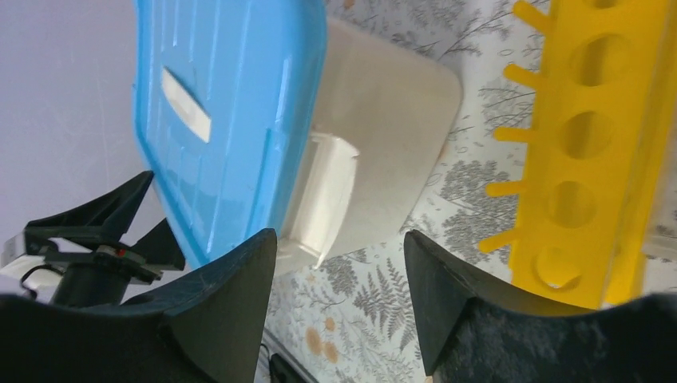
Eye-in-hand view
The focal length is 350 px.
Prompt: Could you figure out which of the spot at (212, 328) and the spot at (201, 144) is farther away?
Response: Ranking the spot at (212, 328) and the spot at (201, 144) by depth, the farther comes out as the spot at (201, 144).

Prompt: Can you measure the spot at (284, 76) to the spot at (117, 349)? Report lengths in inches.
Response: Measured in 3D, the distance from the spot at (284, 76) to the spot at (117, 349) is 5.4 inches.

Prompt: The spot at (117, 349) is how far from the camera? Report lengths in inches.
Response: The distance from the camera to the spot at (117, 349) is 2.0 inches.

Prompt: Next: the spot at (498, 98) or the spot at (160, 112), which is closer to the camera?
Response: Between the spot at (160, 112) and the spot at (498, 98), the nearer to the camera turns out to be the spot at (498, 98).

